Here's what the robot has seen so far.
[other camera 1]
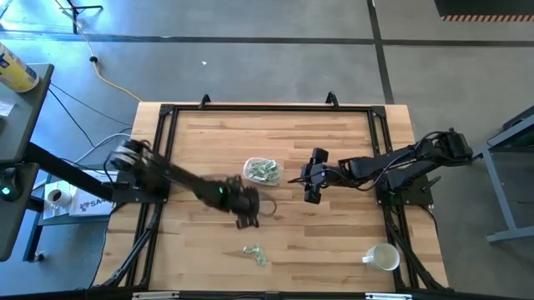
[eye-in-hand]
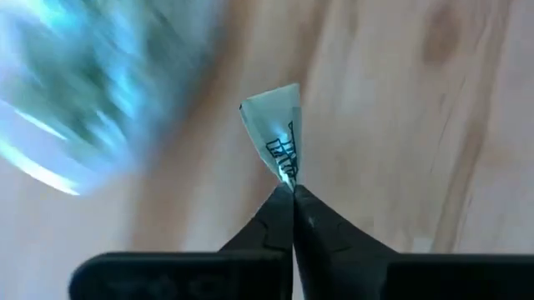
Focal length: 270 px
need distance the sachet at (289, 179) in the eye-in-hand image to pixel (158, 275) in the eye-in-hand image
Looks like 71 millimetres.
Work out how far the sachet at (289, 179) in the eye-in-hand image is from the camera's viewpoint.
It's roughly 103 millimetres from the lens.
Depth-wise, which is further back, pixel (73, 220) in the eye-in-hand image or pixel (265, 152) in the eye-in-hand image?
pixel (73, 220) in the eye-in-hand image
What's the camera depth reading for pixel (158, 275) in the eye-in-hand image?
36 millimetres, roughly.
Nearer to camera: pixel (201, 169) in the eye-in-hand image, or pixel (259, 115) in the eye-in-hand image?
The nearer one is pixel (259, 115) in the eye-in-hand image.
